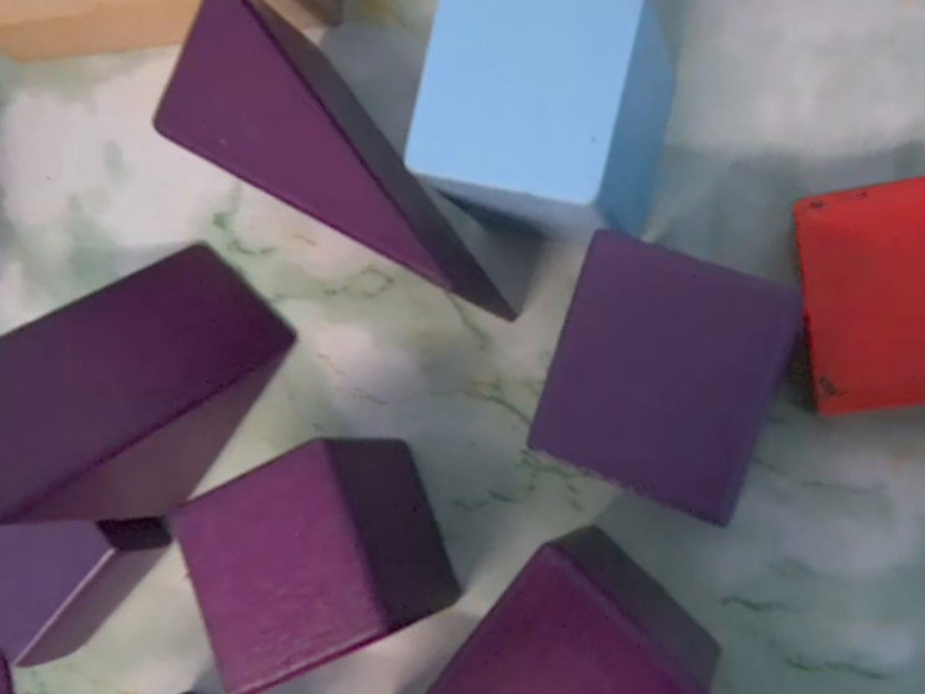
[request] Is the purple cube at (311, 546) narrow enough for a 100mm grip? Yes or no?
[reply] yes
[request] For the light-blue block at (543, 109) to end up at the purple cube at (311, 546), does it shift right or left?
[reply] left
